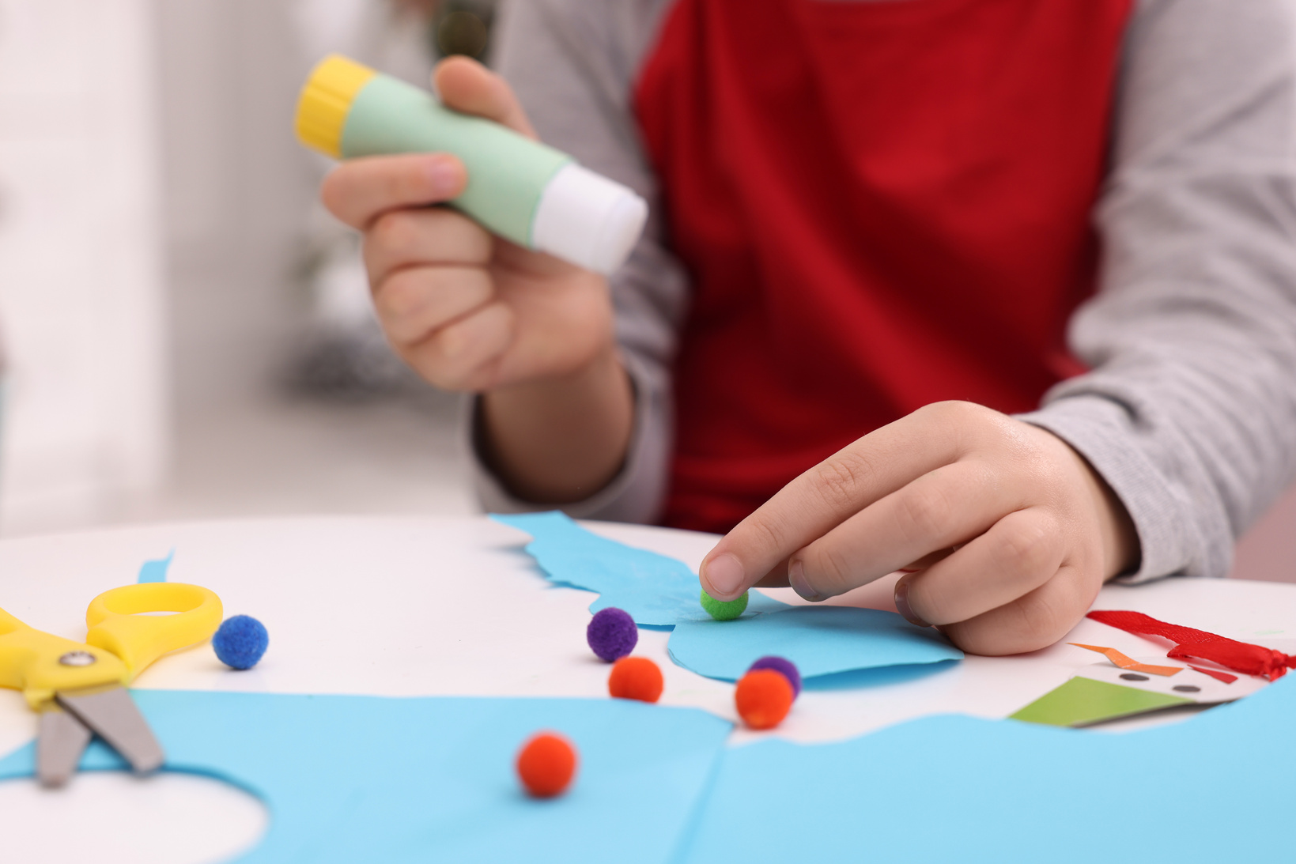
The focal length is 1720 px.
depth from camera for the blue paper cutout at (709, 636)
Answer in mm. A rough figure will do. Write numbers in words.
Three hundred ninety-four millimetres.
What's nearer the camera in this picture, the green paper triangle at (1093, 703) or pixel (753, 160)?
The green paper triangle at (1093, 703).
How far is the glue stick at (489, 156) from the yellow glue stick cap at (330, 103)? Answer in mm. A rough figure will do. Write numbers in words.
Fifty-two millimetres.
